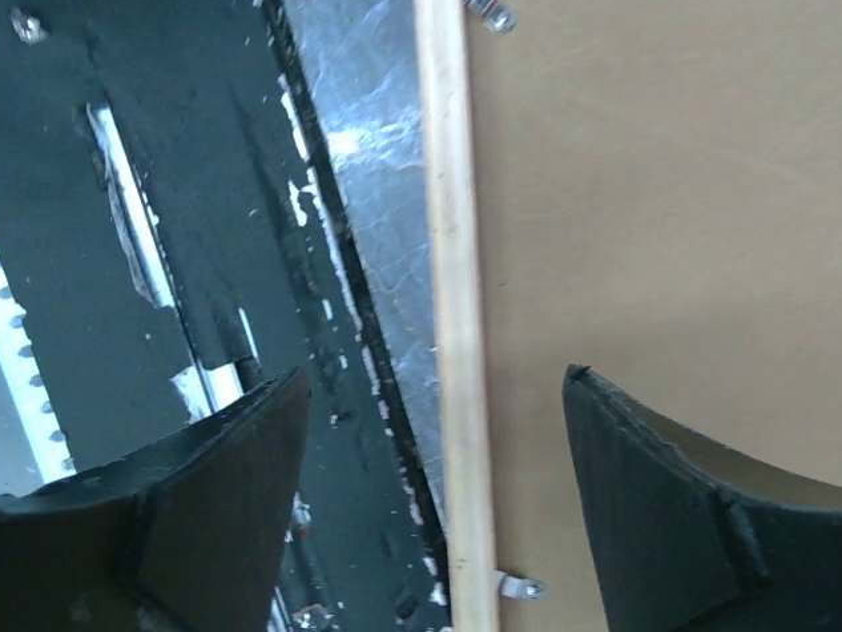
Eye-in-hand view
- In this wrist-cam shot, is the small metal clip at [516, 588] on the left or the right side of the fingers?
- Right.
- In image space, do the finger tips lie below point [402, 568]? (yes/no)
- No.
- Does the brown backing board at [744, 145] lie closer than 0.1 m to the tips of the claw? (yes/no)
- No.
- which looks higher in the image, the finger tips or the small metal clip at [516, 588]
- The finger tips.
